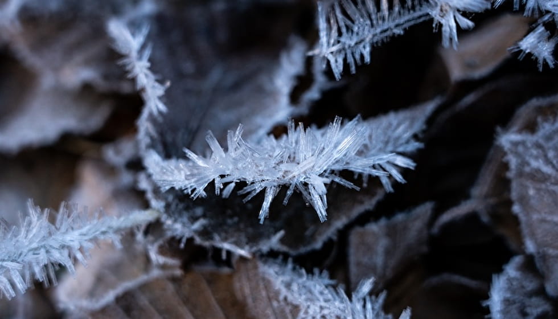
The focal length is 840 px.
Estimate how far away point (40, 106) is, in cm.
15.9
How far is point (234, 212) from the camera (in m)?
0.118
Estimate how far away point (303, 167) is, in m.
0.103
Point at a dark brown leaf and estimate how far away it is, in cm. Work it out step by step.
Position in the image: (388, 246)
Edge pixels: (351, 274), (433, 205)
Apparent span = √((433 - 351)² + (274 - 205)²) = 107 px
Real span ≈ 1.6 cm
Distance = focal length × real span / apparent span = 840 × 1.6 / 107 = 12.6 cm
